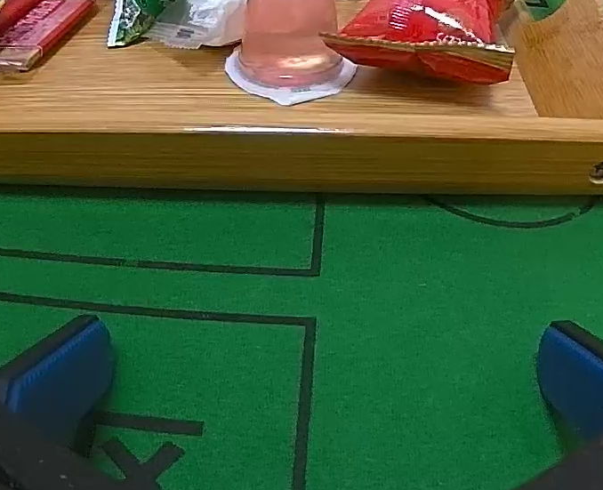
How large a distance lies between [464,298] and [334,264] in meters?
0.04

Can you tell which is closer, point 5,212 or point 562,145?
point 562,145

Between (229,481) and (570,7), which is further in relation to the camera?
(570,7)

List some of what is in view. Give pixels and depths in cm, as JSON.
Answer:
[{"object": "wooden tray", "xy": [193, 156], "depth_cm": 19.1}, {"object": "red bag", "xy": [433, 14], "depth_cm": 20.8}, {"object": "pink jelly cup", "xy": [292, 28], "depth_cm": 21.8}]

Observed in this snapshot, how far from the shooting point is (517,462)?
0.456 feet

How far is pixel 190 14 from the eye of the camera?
0.778 ft

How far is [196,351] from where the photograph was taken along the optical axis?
0.16m

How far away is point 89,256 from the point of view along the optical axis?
7.37 inches

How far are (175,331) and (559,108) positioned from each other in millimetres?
143

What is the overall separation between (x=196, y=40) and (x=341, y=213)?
0.09 m

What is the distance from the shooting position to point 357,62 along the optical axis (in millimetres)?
224

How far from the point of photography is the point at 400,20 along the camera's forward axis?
0.688 ft

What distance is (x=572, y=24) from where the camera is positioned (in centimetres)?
22.4

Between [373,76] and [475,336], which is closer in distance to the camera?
[475,336]

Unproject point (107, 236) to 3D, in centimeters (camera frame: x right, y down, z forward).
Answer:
(-5.8, -0.2, 19.3)

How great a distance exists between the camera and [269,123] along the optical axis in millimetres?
184

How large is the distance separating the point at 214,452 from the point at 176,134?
0.293 ft

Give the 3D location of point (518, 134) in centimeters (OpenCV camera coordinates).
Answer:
(6.2, -3.1, 18.0)
